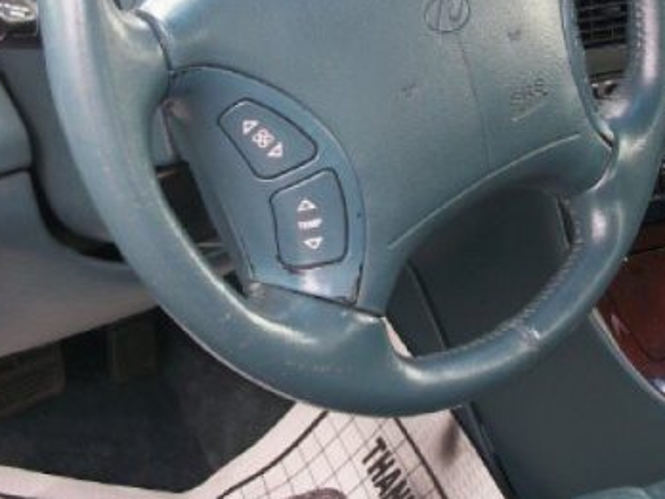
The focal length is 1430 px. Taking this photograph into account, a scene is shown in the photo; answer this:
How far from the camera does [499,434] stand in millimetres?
1692

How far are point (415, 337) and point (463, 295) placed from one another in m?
0.14

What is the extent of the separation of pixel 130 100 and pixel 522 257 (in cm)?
78

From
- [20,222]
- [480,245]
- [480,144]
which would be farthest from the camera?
[480,245]

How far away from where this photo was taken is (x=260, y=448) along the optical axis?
1.82 m

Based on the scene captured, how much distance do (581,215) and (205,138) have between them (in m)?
0.34

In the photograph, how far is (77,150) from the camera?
857 millimetres

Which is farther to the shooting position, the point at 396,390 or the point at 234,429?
the point at 234,429

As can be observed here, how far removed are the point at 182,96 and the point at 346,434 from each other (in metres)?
0.91

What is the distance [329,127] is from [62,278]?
0.56 meters

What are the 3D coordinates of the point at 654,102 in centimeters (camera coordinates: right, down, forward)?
(26, -12, 116)

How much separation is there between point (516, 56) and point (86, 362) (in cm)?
98

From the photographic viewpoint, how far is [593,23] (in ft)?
5.18

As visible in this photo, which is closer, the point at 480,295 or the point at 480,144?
the point at 480,144

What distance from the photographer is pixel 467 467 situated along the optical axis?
1717 millimetres

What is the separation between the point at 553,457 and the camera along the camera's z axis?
5.43ft

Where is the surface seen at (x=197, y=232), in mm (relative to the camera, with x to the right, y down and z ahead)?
(-140, -18, 1484)

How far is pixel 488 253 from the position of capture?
1.59m

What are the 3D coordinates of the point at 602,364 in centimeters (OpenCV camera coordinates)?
(29, 12, 157)

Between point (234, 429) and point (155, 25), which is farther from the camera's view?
point (234, 429)

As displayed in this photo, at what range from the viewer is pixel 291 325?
0.94 meters

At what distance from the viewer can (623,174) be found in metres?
1.14

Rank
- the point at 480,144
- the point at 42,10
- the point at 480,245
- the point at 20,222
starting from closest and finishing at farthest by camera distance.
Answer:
the point at 42,10
the point at 480,144
the point at 20,222
the point at 480,245
